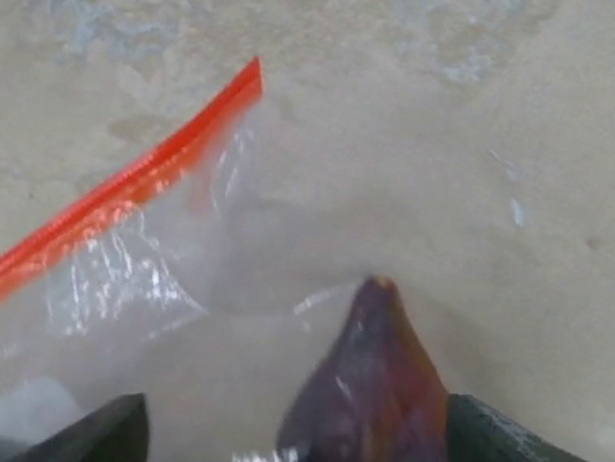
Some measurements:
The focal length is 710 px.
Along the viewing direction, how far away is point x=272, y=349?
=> About 26.2 cm from the camera.
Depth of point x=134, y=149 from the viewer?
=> I'd estimate 29.3 cm.
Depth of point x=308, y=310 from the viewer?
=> 26.1 cm or so.
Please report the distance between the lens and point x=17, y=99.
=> I'd estimate 31.4 cm.
